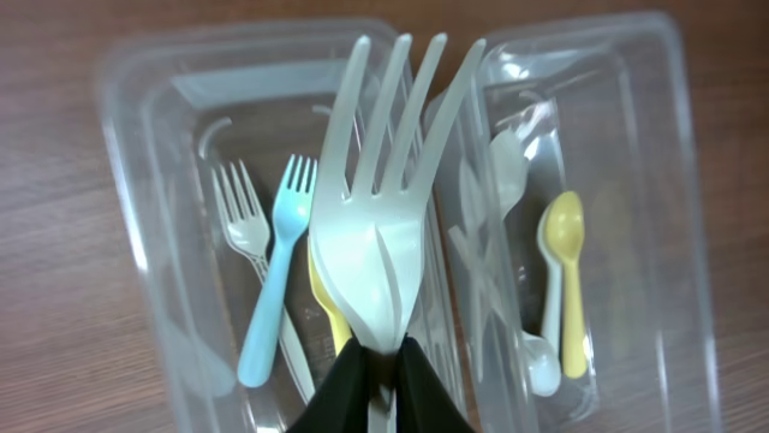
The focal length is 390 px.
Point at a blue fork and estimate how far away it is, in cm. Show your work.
Location: (275, 277)
Opposite edges: (252, 386), (303, 157)
Apparent size = √((303 - 252)² + (386 - 157)²) = 235 px
Real size ≈ 16.2 cm
Depth = focal length × real size / apparent size = 390 × 16.2 / 235 = 26.9 cm
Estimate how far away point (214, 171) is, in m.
0.258
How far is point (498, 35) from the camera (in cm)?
29.8
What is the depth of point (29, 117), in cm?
23.2
